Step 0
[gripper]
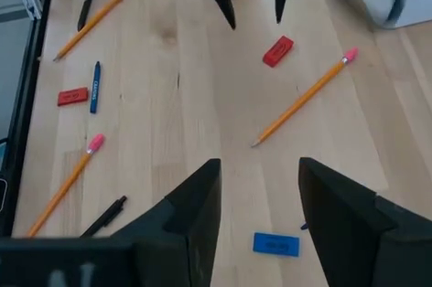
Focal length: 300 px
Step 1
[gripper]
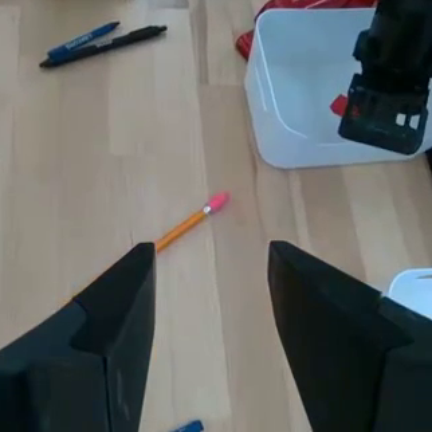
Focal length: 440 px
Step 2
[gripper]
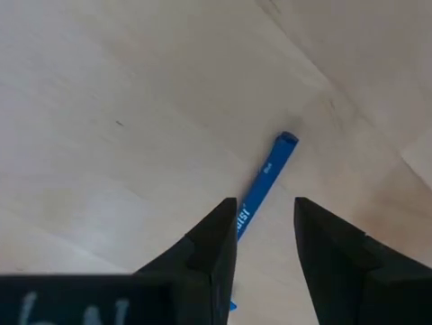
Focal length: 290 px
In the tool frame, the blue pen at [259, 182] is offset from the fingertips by 0.2 inches left, 0.1 inches up and 0.9 inches forward.
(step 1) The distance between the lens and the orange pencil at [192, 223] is 16.0 inches.
